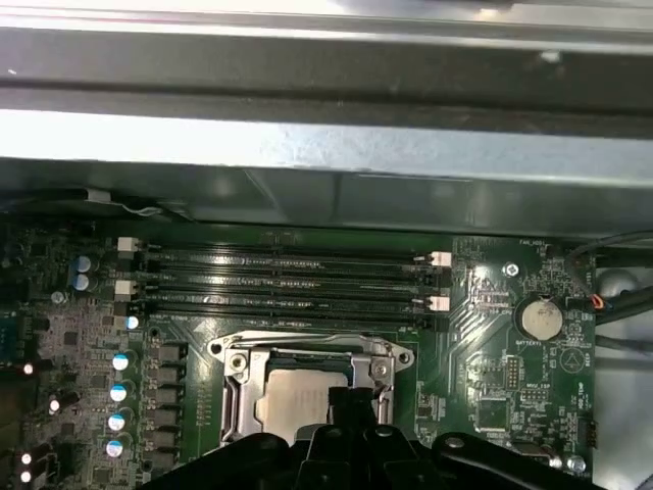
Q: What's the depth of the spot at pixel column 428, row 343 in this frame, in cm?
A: 20.2 centimeters
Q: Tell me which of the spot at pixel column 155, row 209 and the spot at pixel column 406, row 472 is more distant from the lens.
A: the spot at pixel column 155, row 209
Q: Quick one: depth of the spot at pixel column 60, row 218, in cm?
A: 20.0 centimeters
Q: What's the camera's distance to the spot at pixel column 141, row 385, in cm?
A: 20.1 centimeters
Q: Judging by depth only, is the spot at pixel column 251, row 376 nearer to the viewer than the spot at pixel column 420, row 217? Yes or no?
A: no
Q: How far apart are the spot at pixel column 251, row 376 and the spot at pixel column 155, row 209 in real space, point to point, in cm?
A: 9.1 centimeters
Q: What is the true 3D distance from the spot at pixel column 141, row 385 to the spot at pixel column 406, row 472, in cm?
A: 15.6 centimeters
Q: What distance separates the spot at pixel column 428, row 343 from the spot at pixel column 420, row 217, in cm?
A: 7.0 centimeters
